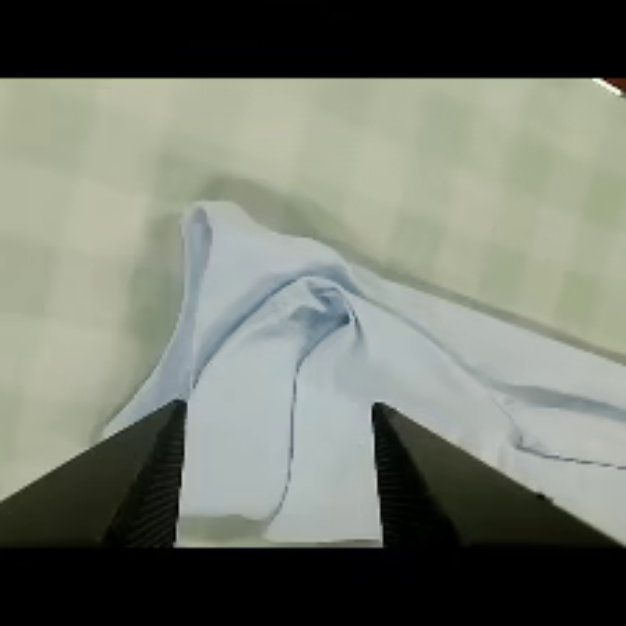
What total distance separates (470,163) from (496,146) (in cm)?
2.3

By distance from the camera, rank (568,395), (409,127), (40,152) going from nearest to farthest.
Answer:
1. (40,152)
2. (409,127)
3. (568,395)

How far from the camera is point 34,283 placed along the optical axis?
1.124 ft

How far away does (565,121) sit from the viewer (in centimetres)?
46.4

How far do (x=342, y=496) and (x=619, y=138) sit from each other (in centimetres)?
32.6

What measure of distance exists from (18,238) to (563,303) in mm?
368

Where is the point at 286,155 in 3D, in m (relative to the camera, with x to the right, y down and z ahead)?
(-0.003, -0.096, 0.381)

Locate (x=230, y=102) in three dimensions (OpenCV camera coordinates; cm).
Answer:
(-3.3, -11.9, 36.0)

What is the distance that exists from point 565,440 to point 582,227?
161 millimetres

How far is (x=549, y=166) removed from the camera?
46.4cm

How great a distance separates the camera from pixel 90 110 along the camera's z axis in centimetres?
33.3

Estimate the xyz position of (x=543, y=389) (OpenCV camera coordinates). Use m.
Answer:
(0.186, 0.049, 0.497)

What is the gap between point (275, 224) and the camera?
0.387 metres

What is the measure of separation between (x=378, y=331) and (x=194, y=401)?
0.124m

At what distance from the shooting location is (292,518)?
42.7cm

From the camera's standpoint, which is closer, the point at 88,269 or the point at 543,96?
the point at 88,269

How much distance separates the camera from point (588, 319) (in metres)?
0.501

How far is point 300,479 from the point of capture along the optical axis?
426mm

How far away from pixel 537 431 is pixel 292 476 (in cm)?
20.0

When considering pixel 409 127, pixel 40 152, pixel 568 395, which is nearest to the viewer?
pixel 40 152

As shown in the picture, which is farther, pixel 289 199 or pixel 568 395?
pixel 568 395

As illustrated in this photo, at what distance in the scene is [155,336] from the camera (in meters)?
0.374
